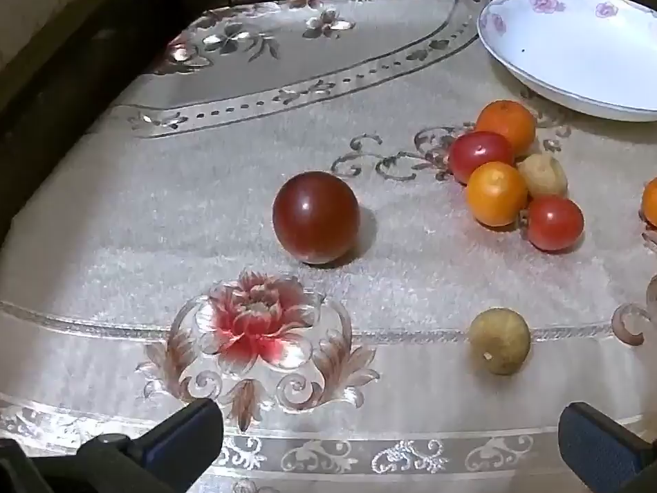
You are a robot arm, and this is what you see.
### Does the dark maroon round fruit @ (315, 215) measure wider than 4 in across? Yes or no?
No

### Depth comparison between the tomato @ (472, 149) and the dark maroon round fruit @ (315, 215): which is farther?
tomato

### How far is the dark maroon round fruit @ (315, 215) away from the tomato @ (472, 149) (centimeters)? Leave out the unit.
9.4

